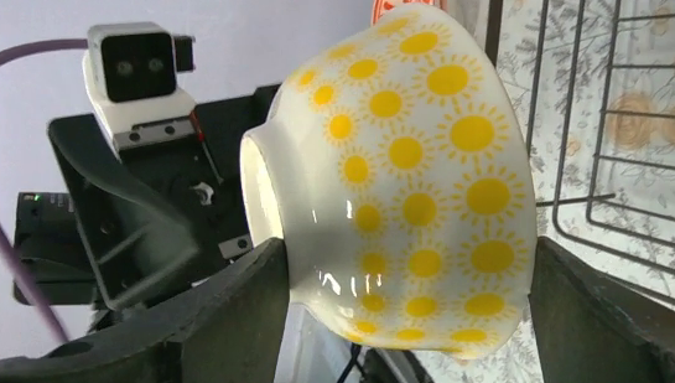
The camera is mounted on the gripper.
Question: the depth at the point at 94,125 in cm? Number only.
Answer: 29.0

Question: Estimate how far the point at 107,262 lies from the point at 335,306 in the physical scene. Give it in cm. Number only.
Answer: 16.8

Question: The point at 107,262 nearer to the lens than the point at 335,306?
Answer: no

